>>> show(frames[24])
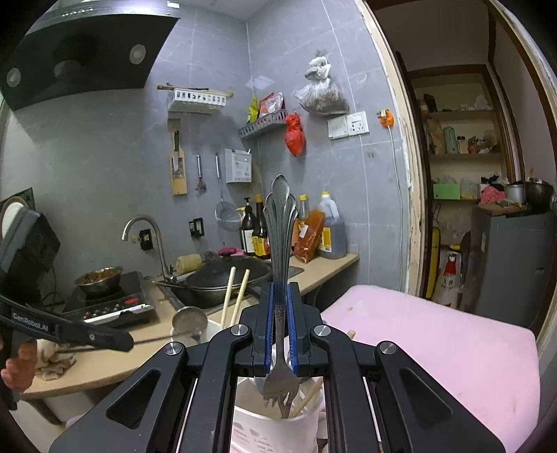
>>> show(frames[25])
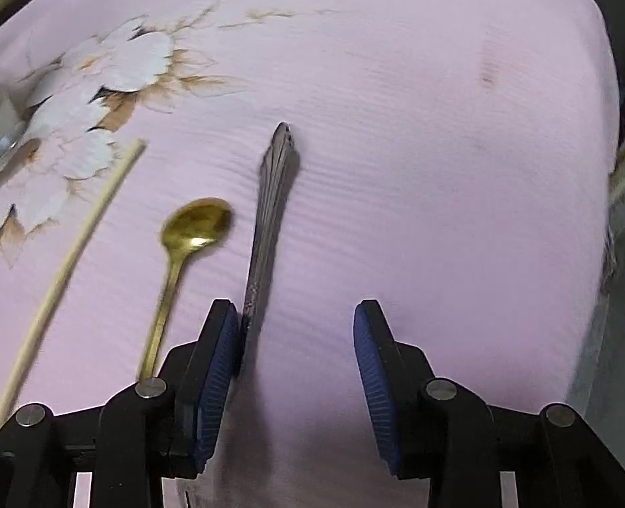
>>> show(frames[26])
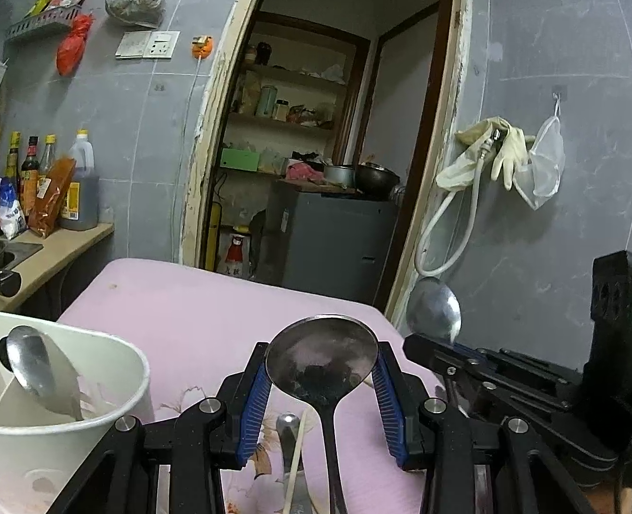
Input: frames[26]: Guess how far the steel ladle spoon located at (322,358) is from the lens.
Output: Approximately 4.1 in
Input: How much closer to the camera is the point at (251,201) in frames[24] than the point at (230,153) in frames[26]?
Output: 31.3 in
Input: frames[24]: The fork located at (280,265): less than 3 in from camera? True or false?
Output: False
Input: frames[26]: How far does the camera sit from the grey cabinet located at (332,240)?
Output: Approximately 49.4 in
